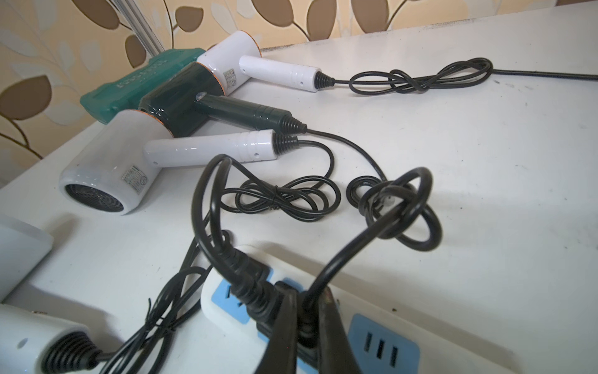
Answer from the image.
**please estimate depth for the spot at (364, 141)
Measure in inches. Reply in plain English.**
The camera is 9.7 inches from the spot at (364, 141).

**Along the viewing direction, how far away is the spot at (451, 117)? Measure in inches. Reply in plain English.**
I'd say 9.3 inches.

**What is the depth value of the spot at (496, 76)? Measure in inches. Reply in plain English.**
Roughly 10.4 inches.

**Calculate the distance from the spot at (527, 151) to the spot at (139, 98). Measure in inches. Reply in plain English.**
22.6 inches or so.

